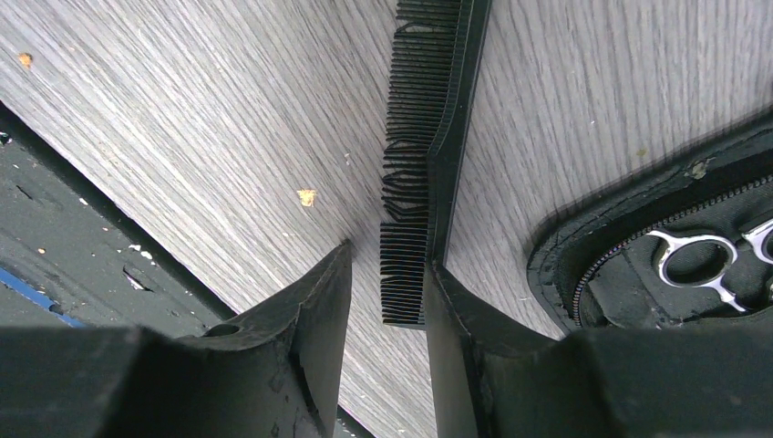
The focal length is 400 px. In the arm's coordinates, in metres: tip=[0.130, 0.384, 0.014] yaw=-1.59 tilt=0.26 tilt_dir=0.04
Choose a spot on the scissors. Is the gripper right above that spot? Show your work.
Scissors: at (755, 232)
Spot straight below the gripper: (380, 261)
Error right in the picture ≈ 0.123 m
Error up in the picture ≈ 0.025 m
Picture right, in the arm's axes = (cos(yaw), sin(yaw)) = (cos(-1.59), sin(-1.59)) = (-0.019, -1.000)
Picture up, in the arm's axes = (-sin(yaw), cos(yaw)) = (1.000, -0.019)
Move = error right · picture right + error up · picture up = 0.123 · (-0.019, -1.000) + 0.025 · (1.000, -0.019) = (0.023, -0.123) m
Goal = tip + move = (0.130, 0.384) + (0.023, -0.123) = (0.153, 0.261) m
Length of the move = √(0.023² + (-0.123)²) = 0.125 m
Lined up (within 0.02 m)? 0.125 ≥ 0.02, so no
